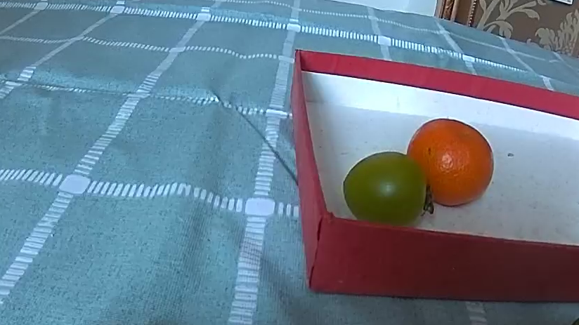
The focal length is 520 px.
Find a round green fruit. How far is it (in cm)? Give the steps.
Position in the image: (384, 186)
Endpoints: (343, 188), (426, 188)
Apparent span = 426 - 343 = 83 px
Actual span ≈ 3.4 cm
Depth = focal length × actual span / apparent span = 520 × 3.4 / 83 = 21.3 cm
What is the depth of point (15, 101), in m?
0.282
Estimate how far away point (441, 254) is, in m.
0.181
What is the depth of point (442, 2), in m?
0.826
